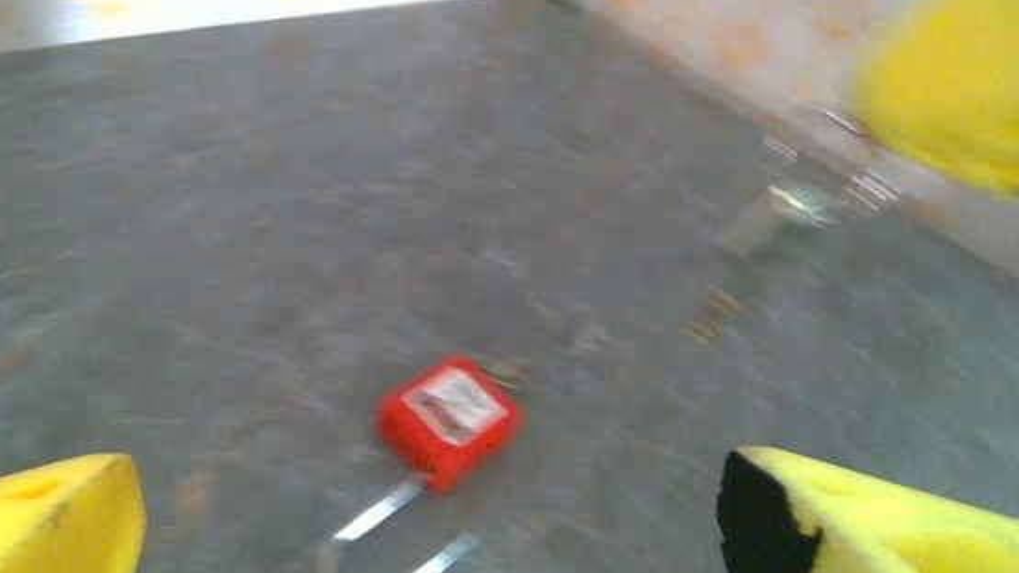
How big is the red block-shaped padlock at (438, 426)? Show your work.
Physical size: about 4.8 cm
Edge pixels: (404, 460), (488, 379)
Size in the image = sqrt((488 - 404)^2 + (460 - 379)^2) = 117 px
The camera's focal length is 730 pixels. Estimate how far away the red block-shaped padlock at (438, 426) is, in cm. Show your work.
Depth = focal length * physical size / size in the image = 730 * 4.8 / 117 = 29.9 cm
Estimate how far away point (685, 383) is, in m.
0.365
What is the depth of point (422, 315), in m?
0.362
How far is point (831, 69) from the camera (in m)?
0.632
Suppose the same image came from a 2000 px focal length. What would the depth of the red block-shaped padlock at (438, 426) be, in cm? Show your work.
Depth = focal length * physical size / size in the image = 2000 * 4.8 / 117 = 82.1 cm
